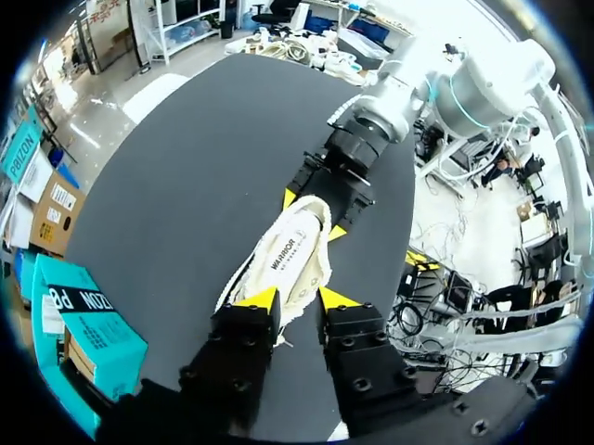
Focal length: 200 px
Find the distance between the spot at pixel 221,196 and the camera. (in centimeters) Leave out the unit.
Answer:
31.2
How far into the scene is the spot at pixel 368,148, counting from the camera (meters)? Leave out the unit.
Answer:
0.215
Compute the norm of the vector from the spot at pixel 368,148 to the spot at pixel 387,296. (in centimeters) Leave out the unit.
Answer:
24.5
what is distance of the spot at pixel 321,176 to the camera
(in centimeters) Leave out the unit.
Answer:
35.5
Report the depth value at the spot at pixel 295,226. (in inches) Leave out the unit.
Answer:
11.4
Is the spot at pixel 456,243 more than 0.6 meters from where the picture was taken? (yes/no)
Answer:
Yes.
